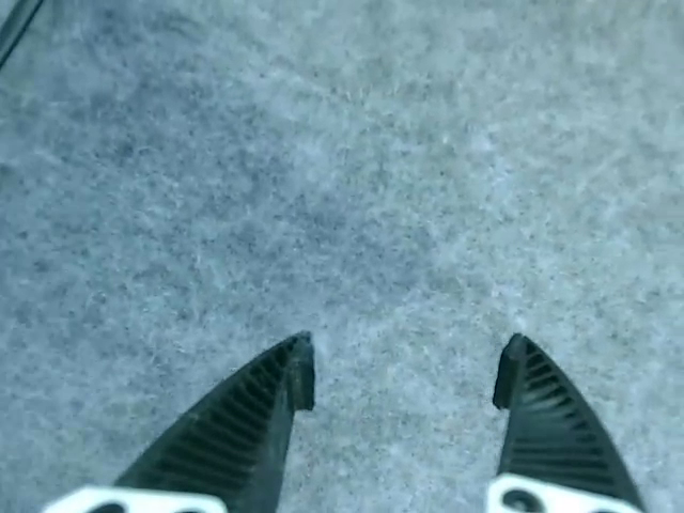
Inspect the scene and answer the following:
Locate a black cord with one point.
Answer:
(16, 22)

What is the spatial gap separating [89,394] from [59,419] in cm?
1.1

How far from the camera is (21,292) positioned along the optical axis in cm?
14.0

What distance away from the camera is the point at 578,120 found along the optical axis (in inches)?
6.05

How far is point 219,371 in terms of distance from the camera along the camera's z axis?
0.144 m

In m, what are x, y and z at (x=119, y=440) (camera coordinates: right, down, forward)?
(-0.069, 0.054, 0.142)

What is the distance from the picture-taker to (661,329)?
0.505 feet

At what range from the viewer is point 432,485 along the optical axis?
14.8 cm

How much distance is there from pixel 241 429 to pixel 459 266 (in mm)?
84

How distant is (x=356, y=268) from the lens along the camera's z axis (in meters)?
0.147

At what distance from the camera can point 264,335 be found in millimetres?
145

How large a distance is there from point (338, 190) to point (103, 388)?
3.56 inches

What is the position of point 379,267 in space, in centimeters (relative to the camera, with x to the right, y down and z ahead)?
(0.8, 0.3, 14.8)

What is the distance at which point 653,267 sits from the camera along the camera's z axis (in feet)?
0.506

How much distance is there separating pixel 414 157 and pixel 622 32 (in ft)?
0.262
